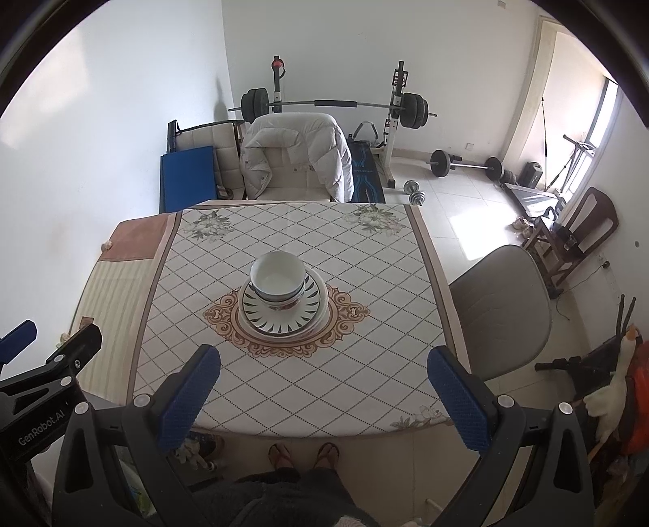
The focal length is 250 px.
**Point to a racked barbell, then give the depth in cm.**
column 336, row 104, 166.1 cm

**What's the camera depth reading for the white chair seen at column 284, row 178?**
130.1 cm.

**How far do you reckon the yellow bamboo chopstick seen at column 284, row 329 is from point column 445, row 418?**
No yellow bamboo chopstick in view, so I can't say.

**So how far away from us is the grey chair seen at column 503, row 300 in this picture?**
61.5 cm.

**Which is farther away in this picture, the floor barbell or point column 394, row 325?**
The floor barbell.

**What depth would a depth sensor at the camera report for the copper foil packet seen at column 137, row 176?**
No copper foil packet in view, so I can't say.

